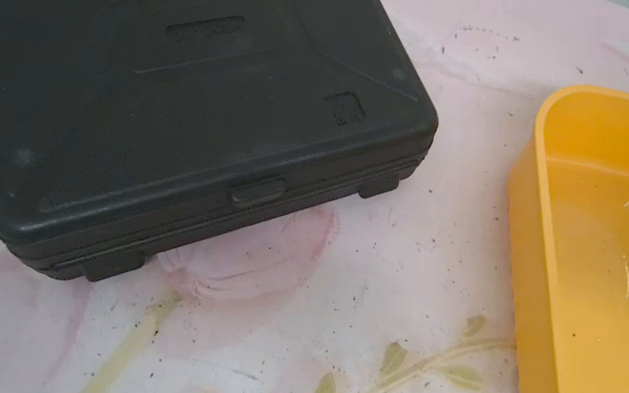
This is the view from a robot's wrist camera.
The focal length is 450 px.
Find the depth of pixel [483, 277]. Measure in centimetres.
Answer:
The camera is 28.4 cm from pixel [483, 277].
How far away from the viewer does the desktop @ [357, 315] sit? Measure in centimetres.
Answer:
Close to 26.7 cm.
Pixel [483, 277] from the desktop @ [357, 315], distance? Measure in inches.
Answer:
About 3.5 in.
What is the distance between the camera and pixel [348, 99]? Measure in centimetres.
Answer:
25.7 cm.
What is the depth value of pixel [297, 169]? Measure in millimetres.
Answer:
Close to 241 mm.
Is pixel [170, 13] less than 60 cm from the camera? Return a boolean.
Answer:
true
